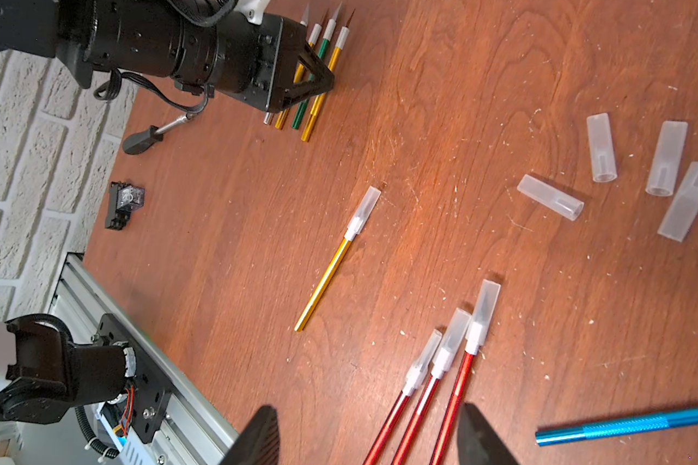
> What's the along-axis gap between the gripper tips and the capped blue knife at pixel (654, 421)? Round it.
Roughly 0.07 m.
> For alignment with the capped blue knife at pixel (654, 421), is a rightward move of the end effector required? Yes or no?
yes
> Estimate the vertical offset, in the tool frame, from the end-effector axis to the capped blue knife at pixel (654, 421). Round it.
Down 0.09 m.
